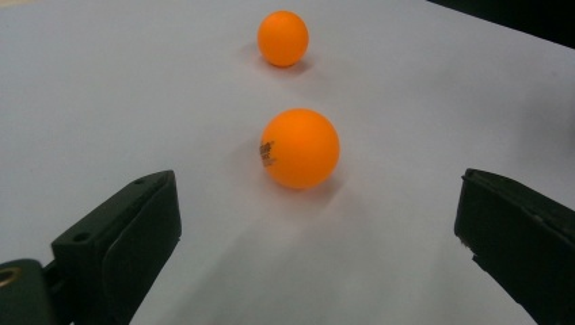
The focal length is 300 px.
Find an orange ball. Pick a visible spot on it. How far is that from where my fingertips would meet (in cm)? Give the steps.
Where the fingertips would meet: at (312, 182), depth ~ 11.4 cm
Orange ball: at (300, 140), depth ~ 13.2 cm
Forward = object depth - fingertip depth = 13.2 - 11.4 = 1.8 cm
Right of the fingertips ~ -0.4 cm
Down from the fingertips ~ -1.8 cm
Distance = sqrt(forward**2 + right**2 + down**2) = sqrt(1.8**2 + (-0.4)**2 + (-1.8)**2) = 2.6 cm
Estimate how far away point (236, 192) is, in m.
0.152
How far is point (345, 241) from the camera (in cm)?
14.1
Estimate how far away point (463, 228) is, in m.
0.081
